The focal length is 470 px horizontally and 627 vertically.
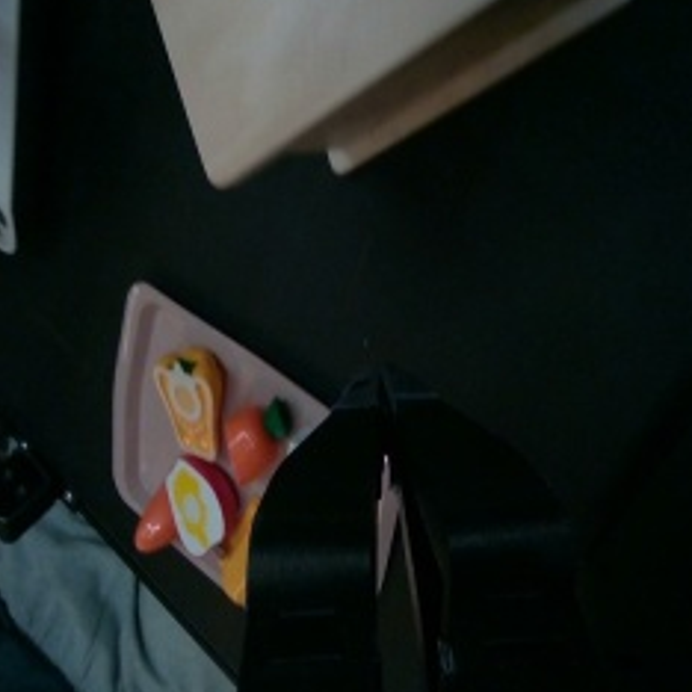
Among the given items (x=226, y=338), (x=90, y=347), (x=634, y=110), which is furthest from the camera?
(x=90, y=347)

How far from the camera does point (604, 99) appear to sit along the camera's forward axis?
0.20 m

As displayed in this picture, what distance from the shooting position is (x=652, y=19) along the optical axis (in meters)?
0.19

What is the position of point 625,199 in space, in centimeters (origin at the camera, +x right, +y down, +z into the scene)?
(12.8, -5.0, 20.6)

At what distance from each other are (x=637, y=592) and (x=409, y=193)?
19.4 centimetres

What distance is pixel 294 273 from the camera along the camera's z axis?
287 millimetres

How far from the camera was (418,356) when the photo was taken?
0.26 meters

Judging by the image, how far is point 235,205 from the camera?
0.30 meters

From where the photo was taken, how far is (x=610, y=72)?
200 millimetres

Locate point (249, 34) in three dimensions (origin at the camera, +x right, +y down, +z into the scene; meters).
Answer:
(-0.028, -0.067, 0.132)

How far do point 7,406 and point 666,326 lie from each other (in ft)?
1.84

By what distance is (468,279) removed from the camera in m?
0.24

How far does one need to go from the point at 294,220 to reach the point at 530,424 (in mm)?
161

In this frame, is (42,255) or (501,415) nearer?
(501,415)

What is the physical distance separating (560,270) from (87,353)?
14.26 inches

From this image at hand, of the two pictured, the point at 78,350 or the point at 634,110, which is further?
the point at 78,350

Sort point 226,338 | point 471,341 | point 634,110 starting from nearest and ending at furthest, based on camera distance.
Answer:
point 634,110
point 471,341
point 226,338

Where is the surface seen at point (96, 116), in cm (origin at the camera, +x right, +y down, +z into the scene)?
(-18.2, -12.6, 33.9)

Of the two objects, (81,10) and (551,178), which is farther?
(81,10)

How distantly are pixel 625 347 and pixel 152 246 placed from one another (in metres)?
0.30

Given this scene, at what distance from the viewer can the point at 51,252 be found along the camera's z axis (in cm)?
39.0

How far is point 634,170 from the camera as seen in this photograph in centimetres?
20.3

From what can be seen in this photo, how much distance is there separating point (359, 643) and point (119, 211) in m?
0.34
